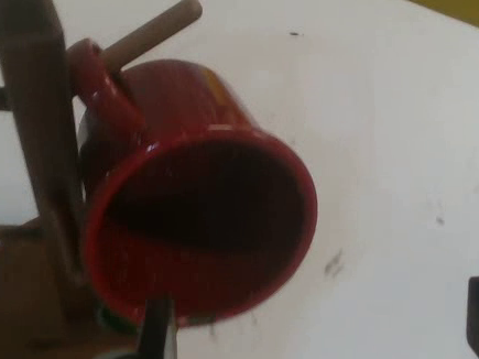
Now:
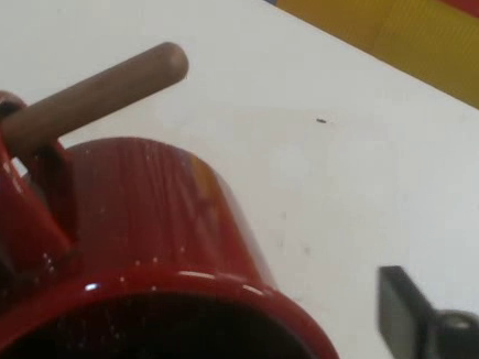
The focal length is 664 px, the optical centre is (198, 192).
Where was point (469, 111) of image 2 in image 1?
[417, 10]
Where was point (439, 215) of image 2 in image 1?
[397, 101]
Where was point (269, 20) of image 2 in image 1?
out of view
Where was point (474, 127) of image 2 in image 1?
[421, 23]
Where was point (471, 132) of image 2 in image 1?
[420, 28]
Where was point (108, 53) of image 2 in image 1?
out of view
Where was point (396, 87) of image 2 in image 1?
out of view
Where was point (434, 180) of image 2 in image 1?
[391, 72]
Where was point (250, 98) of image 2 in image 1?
[231, 22]
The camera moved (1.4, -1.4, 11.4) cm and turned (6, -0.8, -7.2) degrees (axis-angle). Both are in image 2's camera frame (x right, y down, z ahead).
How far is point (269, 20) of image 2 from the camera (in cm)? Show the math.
Same point in image 1: out of view, so can't triangulate
Depth by eye ≈ 61.6 cm
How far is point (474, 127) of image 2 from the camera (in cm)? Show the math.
Same point in image 1: (421, 23)
Lens distortion: small
With the camera's turn undone = (421, 23) rotated by (-6, 0.8, 7.2) degrees = (442, 124)
Parallax in x = 442 − 474 = -32 px
Pixels from centre = 442 − 198 = 244 px
Depth = (focal length × move right − pixels from centre × move ahead) / parallax = (664 × 1.4 − 244 × 11.4) / (-32) = (929.6 − 2781.6) / (-32) = -1852 / (-32) = 57.9 cm
